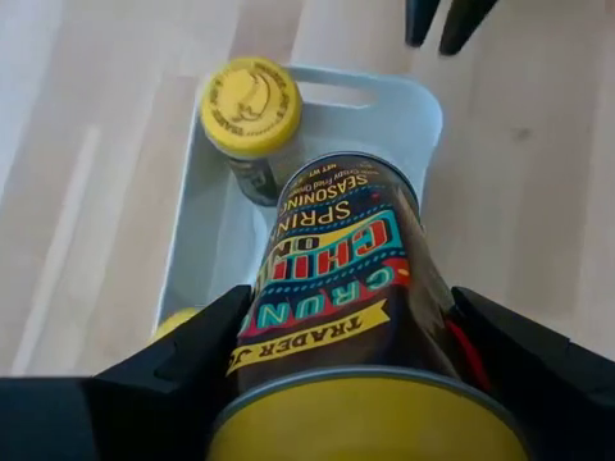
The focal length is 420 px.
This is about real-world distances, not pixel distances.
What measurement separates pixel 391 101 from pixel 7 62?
0.30m

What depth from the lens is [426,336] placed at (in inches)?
2.52

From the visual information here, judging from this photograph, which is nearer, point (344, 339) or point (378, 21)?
point (344, 339)

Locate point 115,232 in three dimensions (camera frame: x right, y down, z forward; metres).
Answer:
(-0.140, 0.001, 0.300)

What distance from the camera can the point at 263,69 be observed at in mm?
200

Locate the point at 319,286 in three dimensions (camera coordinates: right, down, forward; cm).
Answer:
(0.2, 1.0, 7.8)

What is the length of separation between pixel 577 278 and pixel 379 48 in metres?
0.23

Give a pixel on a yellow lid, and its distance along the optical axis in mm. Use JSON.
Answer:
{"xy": [368, 420], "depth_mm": 54}

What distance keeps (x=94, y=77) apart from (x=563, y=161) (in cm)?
36.5

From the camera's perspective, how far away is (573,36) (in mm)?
327

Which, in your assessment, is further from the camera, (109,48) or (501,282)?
(109,48)

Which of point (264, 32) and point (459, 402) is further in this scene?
point (264, 32)

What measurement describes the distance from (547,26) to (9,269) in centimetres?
44.9

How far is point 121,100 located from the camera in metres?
0.32

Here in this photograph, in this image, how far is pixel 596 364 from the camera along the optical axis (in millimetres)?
65

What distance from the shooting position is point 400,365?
5.7 centimetres

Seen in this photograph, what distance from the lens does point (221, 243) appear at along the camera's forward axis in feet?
0.96

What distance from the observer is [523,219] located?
0.993 feet
